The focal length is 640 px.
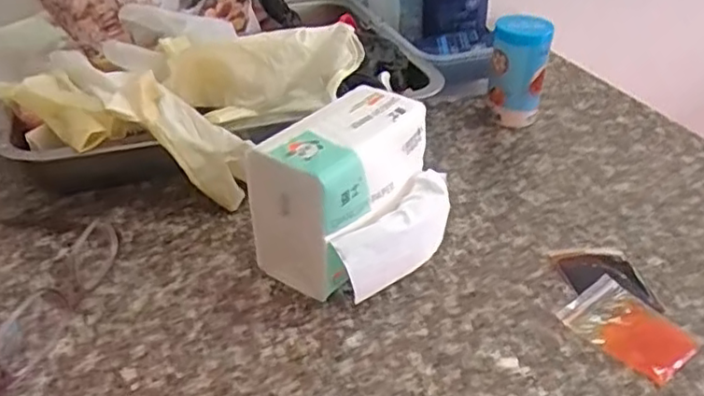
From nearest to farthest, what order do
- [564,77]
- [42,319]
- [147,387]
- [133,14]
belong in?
1. [147,387]
2. [42,319]
3. [133,14]
4. [564,77]

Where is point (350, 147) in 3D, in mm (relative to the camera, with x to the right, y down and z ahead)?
(-1, -30, 375)

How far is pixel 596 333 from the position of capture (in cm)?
37.4

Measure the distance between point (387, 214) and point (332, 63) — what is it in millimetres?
161

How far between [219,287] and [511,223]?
0.21m

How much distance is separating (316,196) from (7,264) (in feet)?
0.72

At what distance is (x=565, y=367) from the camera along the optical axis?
357mm

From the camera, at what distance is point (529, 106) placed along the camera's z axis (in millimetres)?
577

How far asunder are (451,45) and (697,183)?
10.21 inches

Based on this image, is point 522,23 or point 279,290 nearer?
point 279,290

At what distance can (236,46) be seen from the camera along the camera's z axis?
475mm

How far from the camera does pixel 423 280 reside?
41.3cm

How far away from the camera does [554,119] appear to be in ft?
1.96

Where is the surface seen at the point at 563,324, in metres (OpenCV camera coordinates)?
(0.126, 0.075, 0.382)

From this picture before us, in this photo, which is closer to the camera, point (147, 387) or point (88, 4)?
point (147, 387)

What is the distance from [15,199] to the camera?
48.7 centimetres

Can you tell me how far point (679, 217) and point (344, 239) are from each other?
0.27m

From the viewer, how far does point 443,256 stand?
0.43 meters

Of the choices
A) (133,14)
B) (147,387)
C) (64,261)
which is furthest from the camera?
(133,14)

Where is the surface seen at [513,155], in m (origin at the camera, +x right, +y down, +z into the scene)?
(0.137, -0.036, 0.543)

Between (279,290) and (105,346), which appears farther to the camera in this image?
(279,290)

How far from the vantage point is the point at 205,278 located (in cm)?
41.3

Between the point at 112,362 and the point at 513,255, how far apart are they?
26.0cm
